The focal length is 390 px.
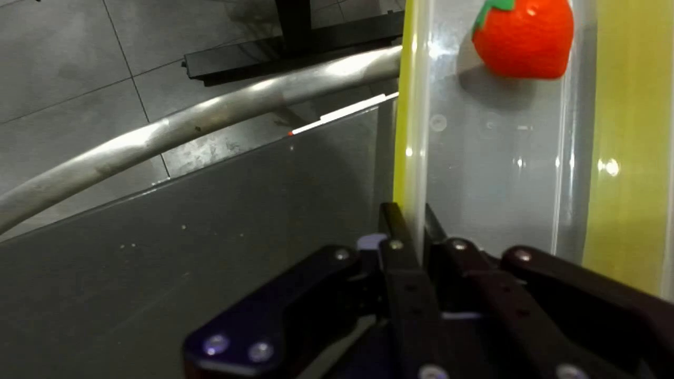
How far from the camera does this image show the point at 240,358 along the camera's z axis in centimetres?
8.2

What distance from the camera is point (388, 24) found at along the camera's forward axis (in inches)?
37.83

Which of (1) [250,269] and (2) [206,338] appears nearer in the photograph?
(2) [206,338]

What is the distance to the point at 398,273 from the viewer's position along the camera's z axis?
10.3 centimetres

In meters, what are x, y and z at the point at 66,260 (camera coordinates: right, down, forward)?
(-0.142, 0.037, 0.203)

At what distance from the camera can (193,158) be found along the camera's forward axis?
0.99m

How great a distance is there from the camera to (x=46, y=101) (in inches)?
39.97

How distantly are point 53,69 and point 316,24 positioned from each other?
0.70 metres

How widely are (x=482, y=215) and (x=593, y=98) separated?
8.9 cm

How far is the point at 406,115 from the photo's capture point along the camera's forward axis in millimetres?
168

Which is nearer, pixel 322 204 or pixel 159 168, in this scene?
pixel 322 204

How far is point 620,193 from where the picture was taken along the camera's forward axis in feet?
0.66

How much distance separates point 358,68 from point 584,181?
170mm

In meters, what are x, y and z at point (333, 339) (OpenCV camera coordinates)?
(-0.001, 0.045, 0.117)

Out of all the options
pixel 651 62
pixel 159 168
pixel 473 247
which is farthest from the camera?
pixel 159 168

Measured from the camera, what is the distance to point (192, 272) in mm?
206

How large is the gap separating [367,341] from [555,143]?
183 mm

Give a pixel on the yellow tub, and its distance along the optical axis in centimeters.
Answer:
[629,147], 19.9 centimeters
